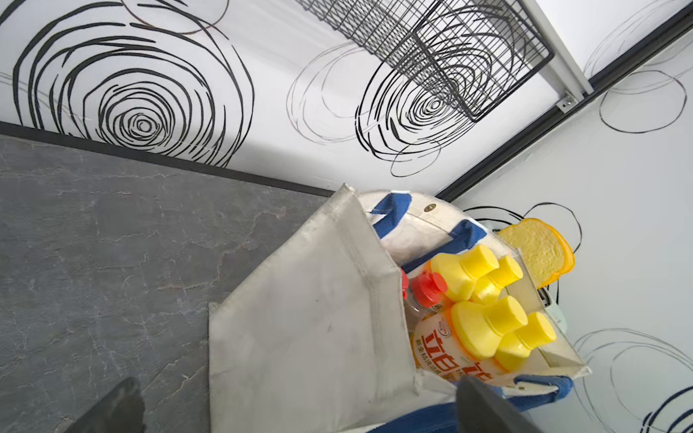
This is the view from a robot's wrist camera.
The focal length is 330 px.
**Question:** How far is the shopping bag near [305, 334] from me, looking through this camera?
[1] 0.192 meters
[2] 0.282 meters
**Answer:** [2]

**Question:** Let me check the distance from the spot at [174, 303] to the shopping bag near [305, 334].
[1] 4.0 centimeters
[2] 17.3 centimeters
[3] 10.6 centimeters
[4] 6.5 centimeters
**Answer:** [2]

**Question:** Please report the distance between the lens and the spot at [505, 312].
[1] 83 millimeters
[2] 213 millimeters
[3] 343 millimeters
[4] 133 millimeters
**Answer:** [3]

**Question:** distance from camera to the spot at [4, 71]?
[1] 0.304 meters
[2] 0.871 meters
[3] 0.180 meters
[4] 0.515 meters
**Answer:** [1]

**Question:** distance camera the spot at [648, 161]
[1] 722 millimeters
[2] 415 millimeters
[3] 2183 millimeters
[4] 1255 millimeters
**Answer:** [1]

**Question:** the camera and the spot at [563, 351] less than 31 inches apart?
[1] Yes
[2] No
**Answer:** [1]

